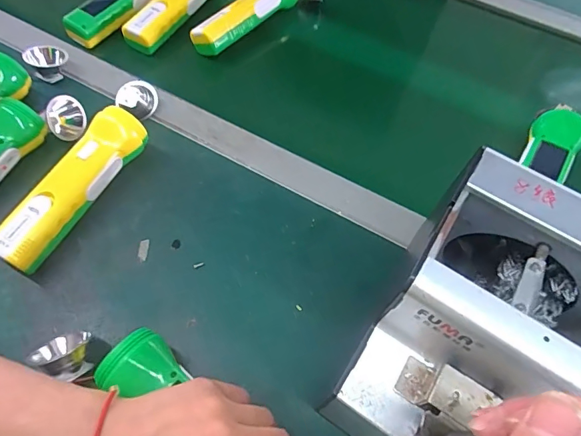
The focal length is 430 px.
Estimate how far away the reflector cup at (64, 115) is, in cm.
43.9
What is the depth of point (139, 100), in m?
0.450
